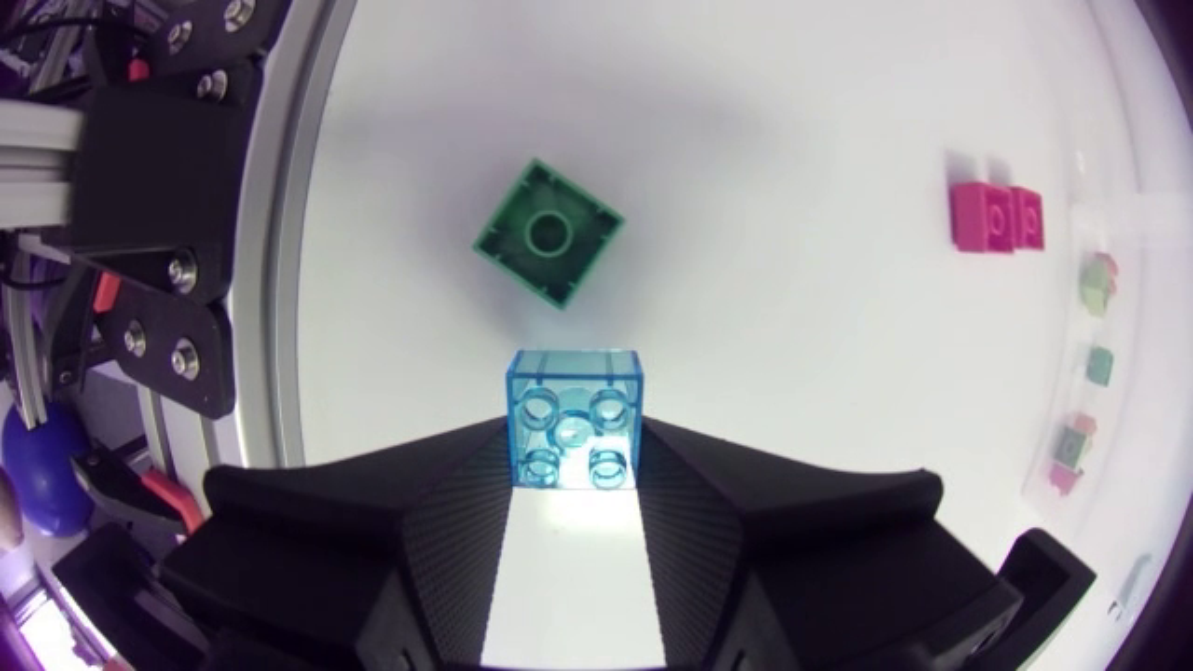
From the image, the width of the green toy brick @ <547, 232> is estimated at 3.2 cm.
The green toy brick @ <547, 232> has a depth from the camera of 12.0 cm.
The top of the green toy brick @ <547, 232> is 2.1 cm above the table.
